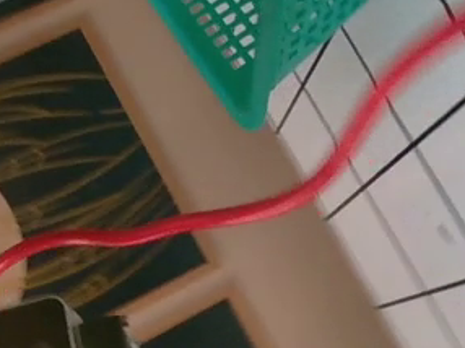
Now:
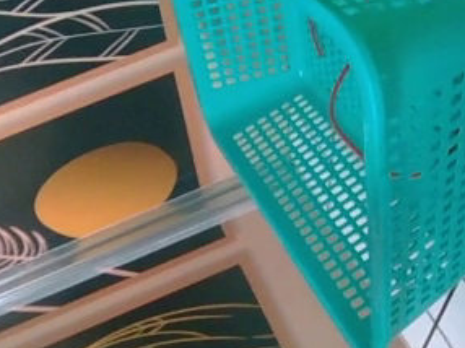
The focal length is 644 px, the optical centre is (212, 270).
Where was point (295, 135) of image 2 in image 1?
out of view
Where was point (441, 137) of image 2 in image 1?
out of view
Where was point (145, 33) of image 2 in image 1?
out of view
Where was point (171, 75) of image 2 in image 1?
out of view
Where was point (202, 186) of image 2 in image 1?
out of view
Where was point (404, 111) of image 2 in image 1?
out of view
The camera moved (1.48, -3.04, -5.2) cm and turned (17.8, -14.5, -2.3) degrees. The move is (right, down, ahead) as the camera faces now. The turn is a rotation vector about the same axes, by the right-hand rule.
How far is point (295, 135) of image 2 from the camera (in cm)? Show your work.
In image 1: out of view, so can't triangulate
Depth ≈ 59.3 cm
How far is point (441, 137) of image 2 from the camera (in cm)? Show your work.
In image 1: out of view, so can't triangulate
Depth ≈ 31.8 cm
